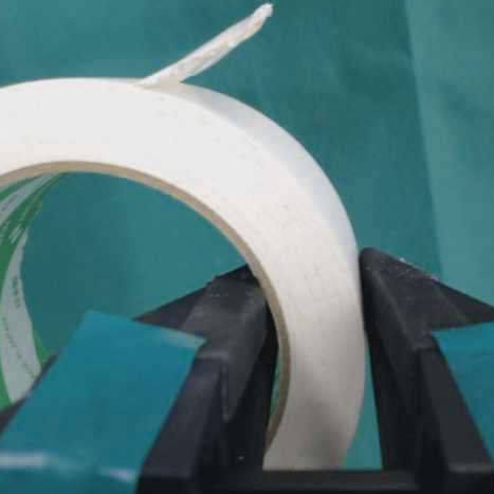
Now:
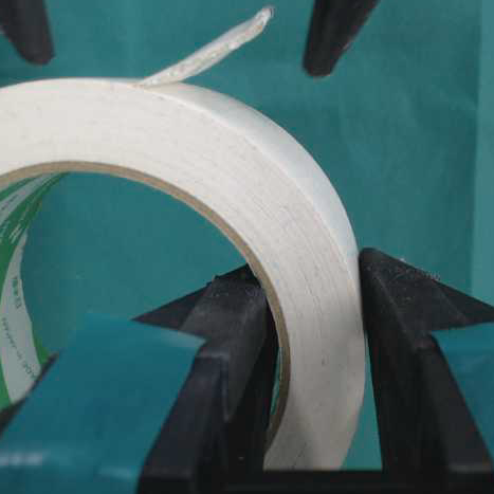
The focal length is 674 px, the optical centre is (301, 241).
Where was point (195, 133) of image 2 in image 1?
moved
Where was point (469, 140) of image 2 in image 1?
[409, 97]
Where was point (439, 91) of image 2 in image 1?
[366, 49]
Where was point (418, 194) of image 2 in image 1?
[361, 167]
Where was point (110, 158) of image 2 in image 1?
moved
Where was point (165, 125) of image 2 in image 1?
moved
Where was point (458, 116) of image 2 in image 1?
[392, 73]
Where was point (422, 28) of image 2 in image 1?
out of view
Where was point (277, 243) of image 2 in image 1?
moved
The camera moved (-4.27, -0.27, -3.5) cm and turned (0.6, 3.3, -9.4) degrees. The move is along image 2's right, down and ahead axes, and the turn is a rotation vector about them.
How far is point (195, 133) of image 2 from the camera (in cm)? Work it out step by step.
Same point in image 1: it moved, so can't triangulate
Depth ≈ 11.4 cm
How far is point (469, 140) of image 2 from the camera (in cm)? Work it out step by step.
Same point in image 1: (409, 97)
Lens distortion: small
With the camera's turn undone = (409, 97) rotated by (-0.6, -3.3, 9.4) degrees = (391, 122)
Parallax in x = 391 − 469 = -78 px
Pixels from centre = 391 − 301 = 90 px
Depth = (focal length × move right − pixels from centre × move ahead) ÷ parallax = (674 × (-4.27) − 90 × (-3.5)) ÷ (-78) = (-2877.98 − (-315)) ÷ (-78) = -2562.98 ÷ (-78) = 32.9 cm
